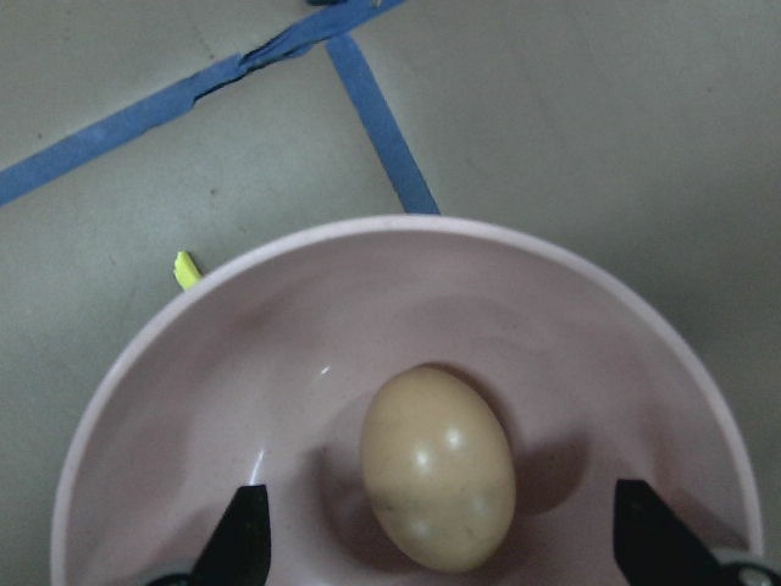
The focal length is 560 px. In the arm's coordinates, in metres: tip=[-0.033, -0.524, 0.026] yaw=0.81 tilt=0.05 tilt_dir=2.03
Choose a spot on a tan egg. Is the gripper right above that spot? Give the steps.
Tan egg: pixel (437, 468)
Where the gripper would land: (437, 497)
Offset right in the image: about 0.000 m
Offset up in the image: about 0.011 m
Image right, in the arm's axes = (cos(yaw), sin(yaw)) = (cos(0.81), sin(0.81)) = (0.689, 0.724)
Image up, in the arm's axes = (-sin(yaw), cos(yaw)) = (-0.724, 0.689)
Move = offset right * image right + offset up * image up = 0.000 * (0.689, 0.724) + 0.011 * (-0.724, 0.689) = (-0.008, 0.008) m
Target = tip + move = (-0.033, -0.524) + (-0.008, 0.008) = (-0.041, -0.516) m
Length of the move = sqrt((-0.008)^2 + 0.008^2) = 0.011 m
Lined up (within 0.02 m)? 0.011 < 0.02, so yes
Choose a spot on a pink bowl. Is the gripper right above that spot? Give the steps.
Pink bowl: pixel (219, 366)
Where the gripper would land: (437, 497)
Offset right in the image: about -0.060 m
Offset up in the image: about 0.040 m
Image right, in the arm's axes = (cos(yaw), sin(yaw)) = (cos(0.81), sin(0.81)) = (0.689, 0.724)
Image up, in the arm's axes = (-sin(yaw), cos(yaw)) = (-0.724, 0.689)
Move = offset right * image right + offset up * image up = -0.060 * (0.689, 0.724) + 0.040 * (-0.724, 0.689) = (-0.070, -0.016) m
Target = tip + move = (-0.033, -0.524) + (-0.070, -0.016) = (-0.103, -0.540) m
Length of the move = sqrt((-0.070)^2 + (-0.016)^2) = 0.072 m
Lined up (within 0.02 m)? 0.072 >= 0.02, so no
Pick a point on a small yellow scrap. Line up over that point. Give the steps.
Small yellow scrap: pixel (183, 270)
Where the gripper would land: (437, 497)
Offset right in the image: about -0.080 m
Offset up in the image: about 0.065 m
Image right, in the arm's axes = (cos(yaw), sin(yaw)) = (cos(0.81), sin(0.81)) = (0.689, 0.724)
Image up, in the arm's axes = (-sin(yaw), cos(yaw)) = (-0.724, 0.689)
Move = offset right * image right + offset up * image up = -0.080 * (0.689, 0.724) + 0.065 * (-0.724, 0.689) = (-0.102, -0.013) m
Target = tip + move = (-0.033, -0.524) + (-0.102, -0.013) = (-0.135, -0.537) m
Length of the move = sqrt((-0.102)^2 + (-0.013)^2) = 0.103 m
Lined up before the move (within 0.02 m)? 0.103 >= 0.02, so no
